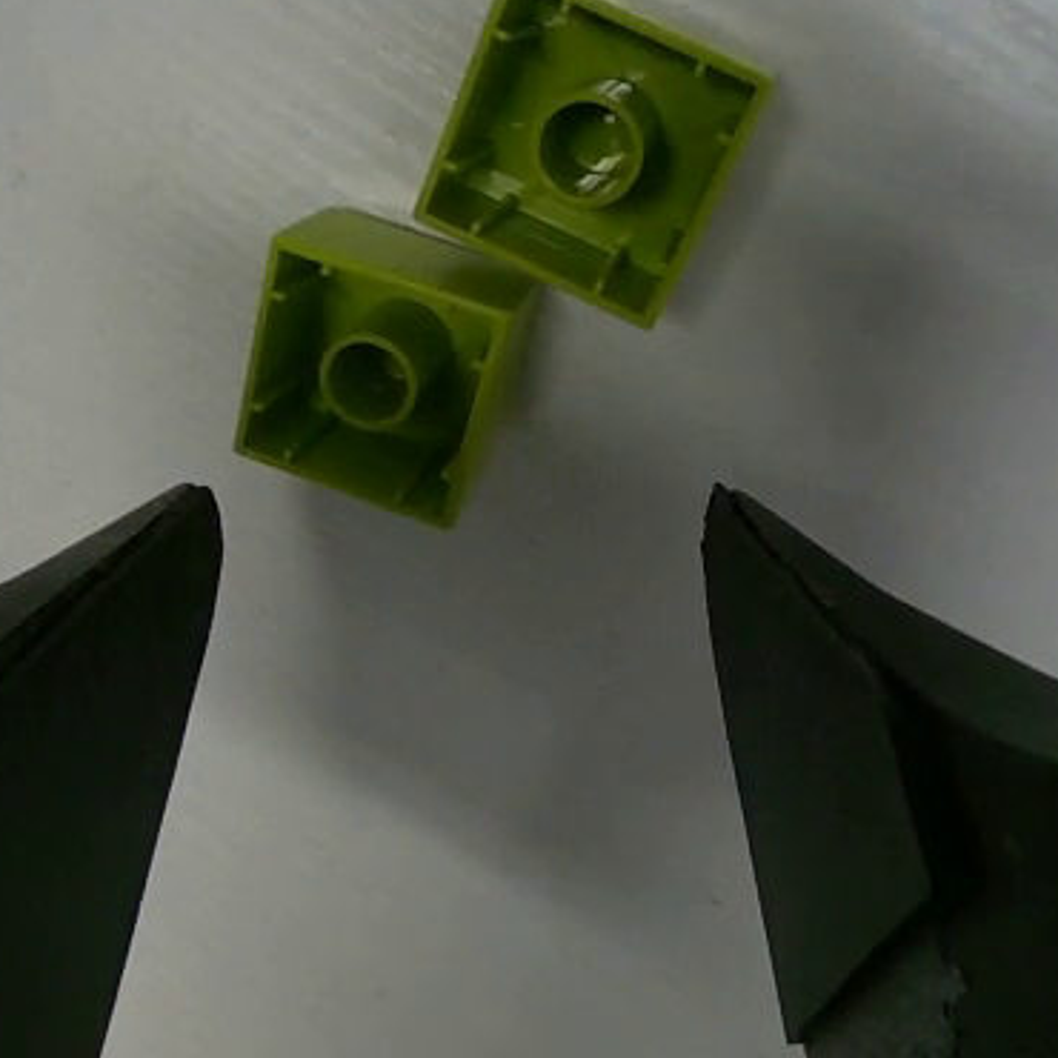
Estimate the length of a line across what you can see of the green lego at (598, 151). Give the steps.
Actual size ≈ 3.1 cm
Opposite edges: (462, 89), (709, 202)
Size in pixels = sqrt((709 - 462)^2 + (202 - 89)^2) = 272 px
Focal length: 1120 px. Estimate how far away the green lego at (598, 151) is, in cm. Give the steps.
Distance from the camera = focal length * actual size / size in pixels = 1120 * 3.1 / 272 = 12.8 cm
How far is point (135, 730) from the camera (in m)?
0.120
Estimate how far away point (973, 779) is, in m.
0.066
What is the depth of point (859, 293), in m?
0.146
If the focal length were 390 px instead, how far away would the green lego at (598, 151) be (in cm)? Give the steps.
Distance from the camera = focal length * actual size / size in pixels = 390 * 3.1 / 272 = 4.4 cm
